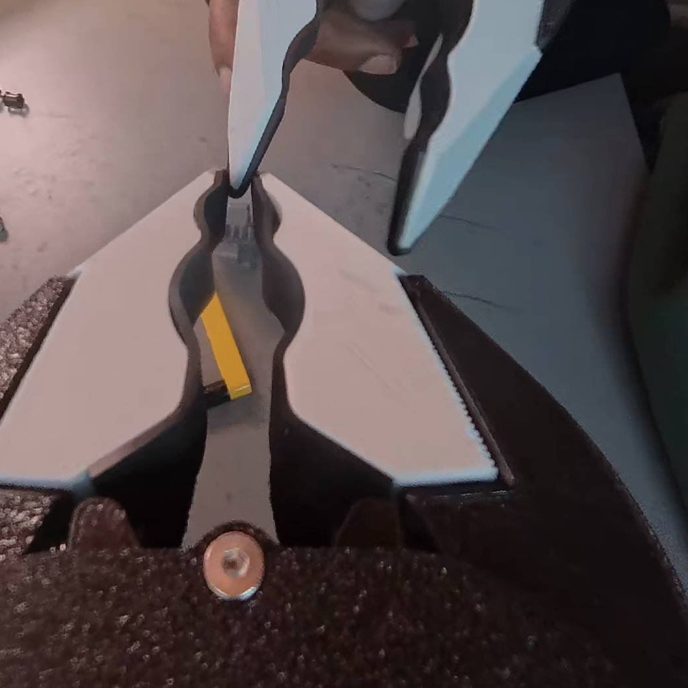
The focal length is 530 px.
Estimate depth: the point at (57,173). Tell me briefly.

The depth of the point at (57,173) is 21.2 centimetres.

How much distance separates the camera from the point at (305,71)? Use a full sentence.

The camera sees the point at (305,71) at a depth of 25.7 centimetres.

Let me know the depth of the point at (624,136). Use a full sentence.

The point at (624,136) lies at roughly 26.6 centimetres from the camera.

Compared with the point at (507,387), is the point at (308,211) closer to the camera?

No.

Depth-wise, the point at (48,380) or the point at (246,186): which comes first? Use a full sentence.

Between the point at (48,380) and the point at (246,186), the one more in the foreground is the point at (48,380).

